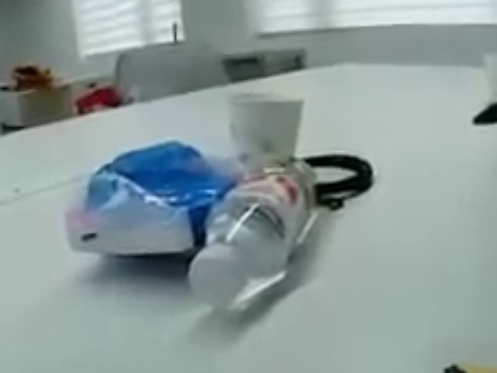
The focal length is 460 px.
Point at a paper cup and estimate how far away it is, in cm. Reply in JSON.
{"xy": [264, 118], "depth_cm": 40.9}
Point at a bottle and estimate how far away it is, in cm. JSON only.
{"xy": [258, 225], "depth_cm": 28.5}
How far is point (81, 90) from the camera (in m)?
3.670
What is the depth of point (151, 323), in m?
0.273
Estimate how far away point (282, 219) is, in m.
0.302
